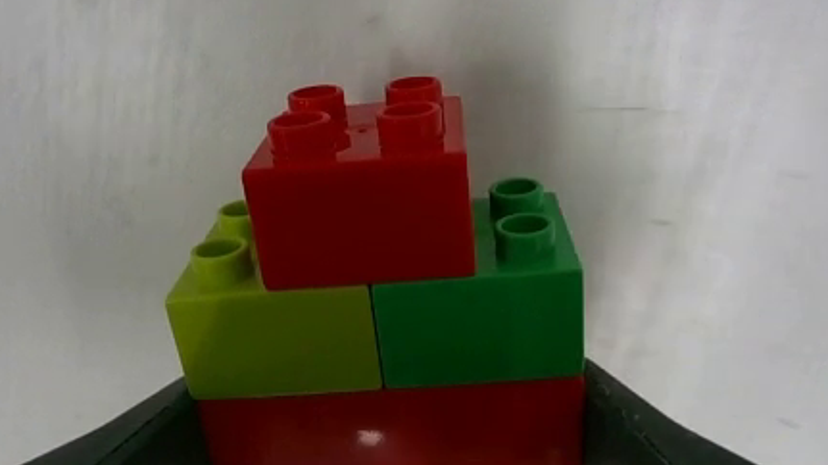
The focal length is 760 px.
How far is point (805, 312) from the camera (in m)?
0.170
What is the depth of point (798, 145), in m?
0.156
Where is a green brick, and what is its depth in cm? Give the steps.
Location: (504, 323)
Opposite edges: (373, 290), (580, 275)
Apparent size = sqrt((580 - 373)^2 + (290 - 275)^2) = 208 px
Real size: about 3.1 cm
Depth = focal length * real size / apparent size = 760 * 3.1 / 208 = 11.3 cm
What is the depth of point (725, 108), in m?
0.153
